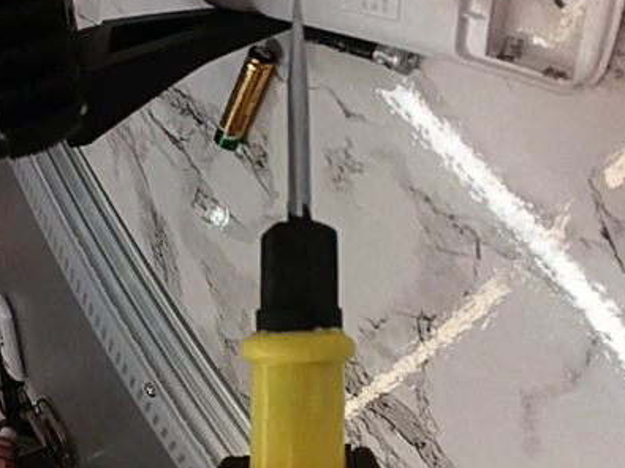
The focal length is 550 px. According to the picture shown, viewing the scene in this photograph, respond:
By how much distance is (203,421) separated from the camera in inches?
12.15

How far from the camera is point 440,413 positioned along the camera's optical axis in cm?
17.8

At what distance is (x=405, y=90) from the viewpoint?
15.3 centimetres

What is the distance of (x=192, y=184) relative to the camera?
0.795ft

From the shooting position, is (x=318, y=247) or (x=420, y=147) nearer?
(x=318, y=247)

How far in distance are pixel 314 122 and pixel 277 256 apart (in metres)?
0.102

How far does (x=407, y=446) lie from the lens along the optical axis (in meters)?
0.193

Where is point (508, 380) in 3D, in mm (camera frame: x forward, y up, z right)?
(156, -45, 60)

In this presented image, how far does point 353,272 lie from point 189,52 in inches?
3.59

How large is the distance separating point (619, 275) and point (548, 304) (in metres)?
0.023

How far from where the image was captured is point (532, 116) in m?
0.129

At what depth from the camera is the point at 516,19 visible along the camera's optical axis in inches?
4.46

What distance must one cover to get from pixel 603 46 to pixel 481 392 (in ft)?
0.359

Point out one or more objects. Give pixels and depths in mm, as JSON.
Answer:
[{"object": "yellow-handled screwdriver", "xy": [295, 394], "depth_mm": 80}]

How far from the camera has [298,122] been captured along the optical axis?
98 millimetres

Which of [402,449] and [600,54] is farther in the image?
[402,449]

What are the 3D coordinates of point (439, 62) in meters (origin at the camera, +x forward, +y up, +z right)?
(0.143, 0.047, 0.035)

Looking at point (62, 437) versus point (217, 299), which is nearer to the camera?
point (217, 299)
